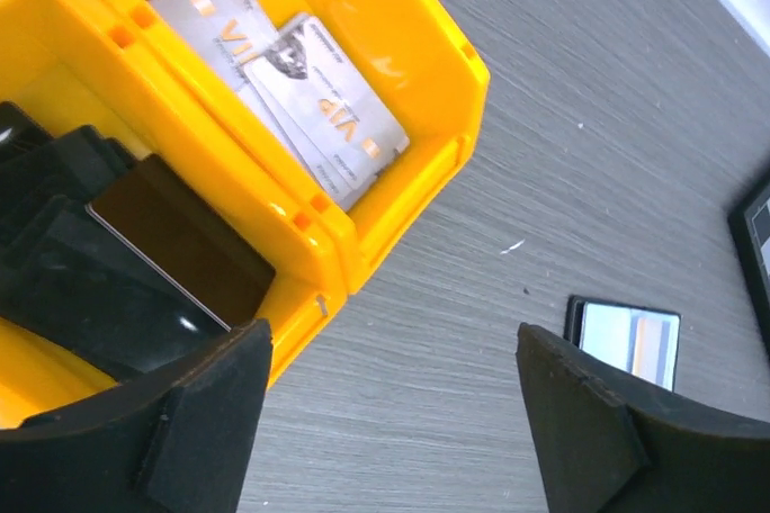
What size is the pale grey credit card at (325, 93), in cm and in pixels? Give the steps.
Real span ~ 9.0 cm
Opposite edges: (277, 41), (389, 162)
Span in pixels = sqrt((389 - 277)**2 + (162 - 41)**2) = 165 px
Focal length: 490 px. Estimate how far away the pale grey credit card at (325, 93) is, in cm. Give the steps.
Distance from the camera = focal length * real span / span in pixels = 490 * 9.0 / 165 = 26.7 cm
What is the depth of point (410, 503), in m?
0.32
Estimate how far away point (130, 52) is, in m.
0.17
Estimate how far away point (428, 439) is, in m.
0.33
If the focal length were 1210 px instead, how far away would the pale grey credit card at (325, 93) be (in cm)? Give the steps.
Distance from the camera = focal length * real span / span in pixels = 1210 * 9.0 / 165 = 66.0 cm
